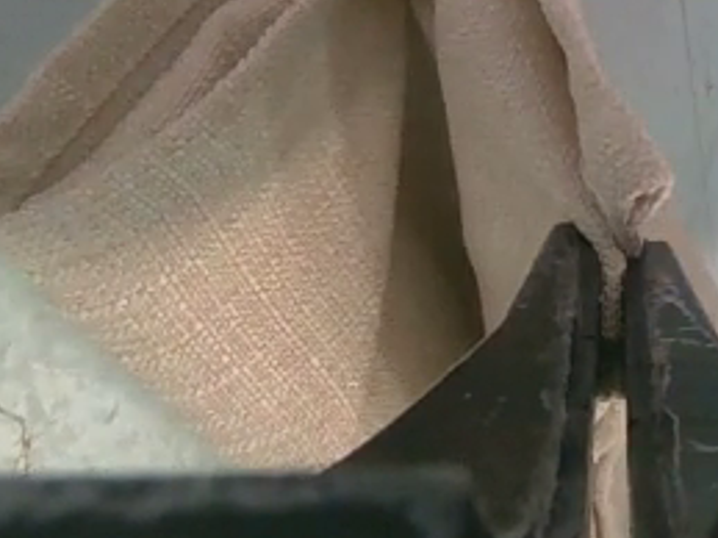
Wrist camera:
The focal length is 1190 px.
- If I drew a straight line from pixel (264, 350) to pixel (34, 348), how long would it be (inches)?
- About 1.2 in, straight-line.
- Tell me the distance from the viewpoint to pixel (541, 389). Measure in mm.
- 94 mm or so.
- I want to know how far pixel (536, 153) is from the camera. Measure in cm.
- 14.6 cm from the camera.
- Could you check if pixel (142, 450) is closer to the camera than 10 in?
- yes
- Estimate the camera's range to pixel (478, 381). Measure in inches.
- I'd say 3.8 in.
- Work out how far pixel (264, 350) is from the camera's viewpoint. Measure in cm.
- Depth: 17.6 cm.
